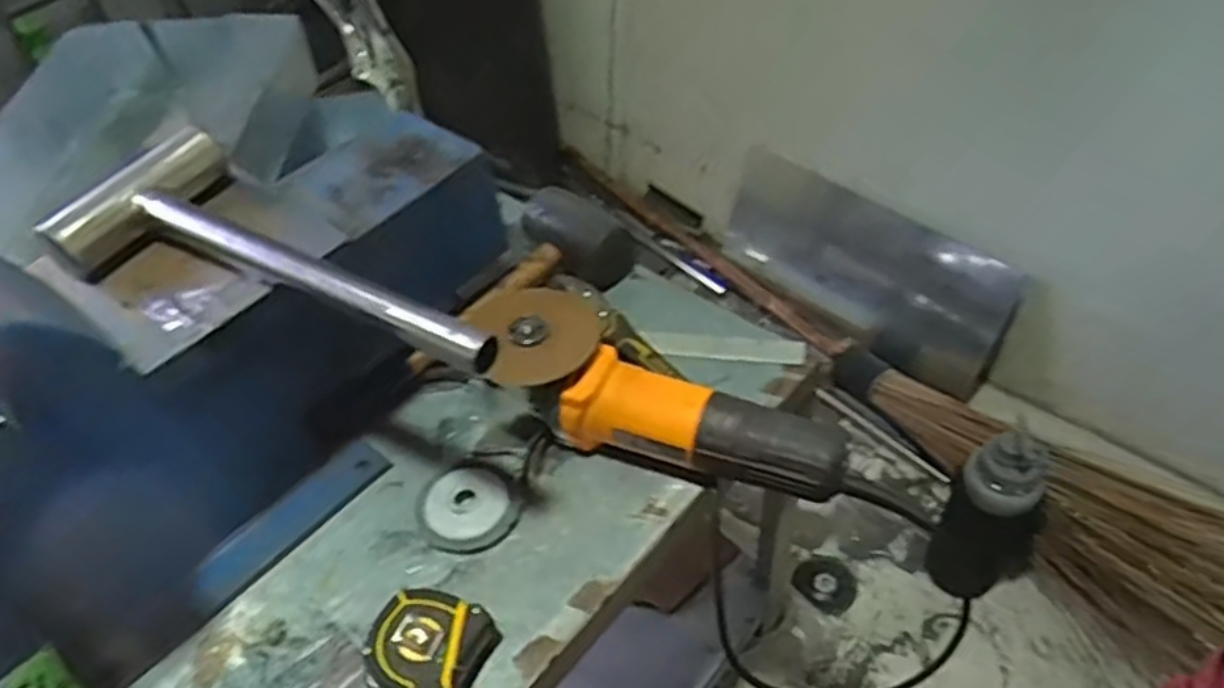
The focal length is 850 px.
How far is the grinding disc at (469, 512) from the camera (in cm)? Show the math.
Edge pixels: (415, 507), (522, 507)
Actual span ≈ 7.9 cm
Span in pixels = 522 − 415 = 107 px
Depth = focal length × actual span / span in pixels = 850 × 7.9 / 107 = 62.8 cm
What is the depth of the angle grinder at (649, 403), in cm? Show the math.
Edge pixels: (470, 312), (827, 499)
Actual span ≈ 30.0 cm
Span in pixels = √((827 − 470)² + (499 − 312)²) = 403 px
Depth = focal length × actual span / span in pixels = 850 × 30.0 / 403 = 63.3 cm
